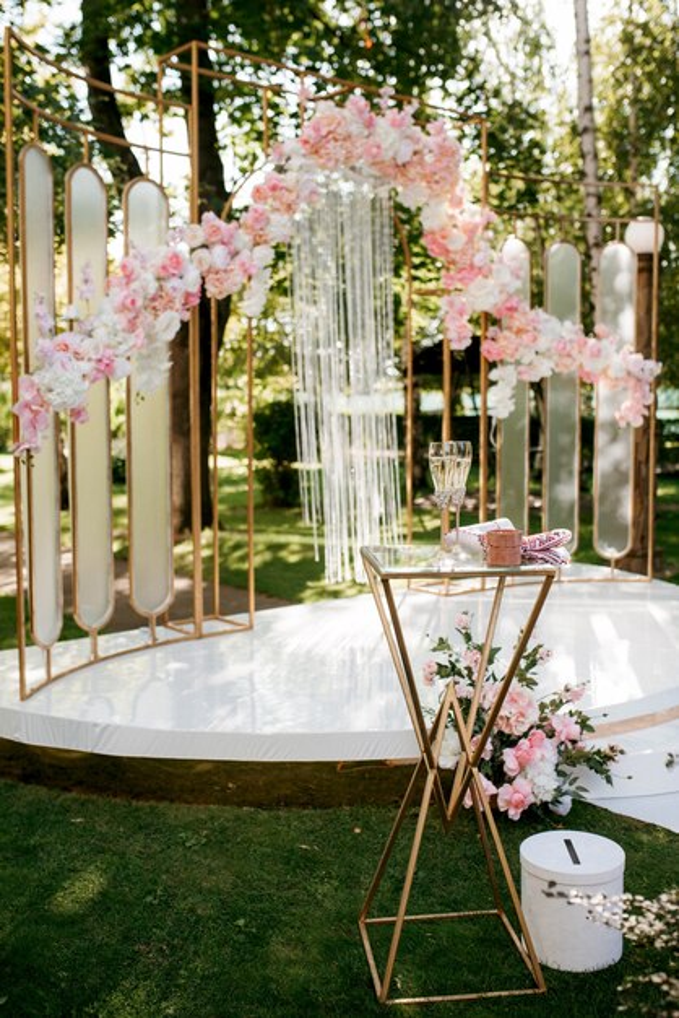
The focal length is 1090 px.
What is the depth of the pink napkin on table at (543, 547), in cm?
281.1
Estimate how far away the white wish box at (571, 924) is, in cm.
249.8
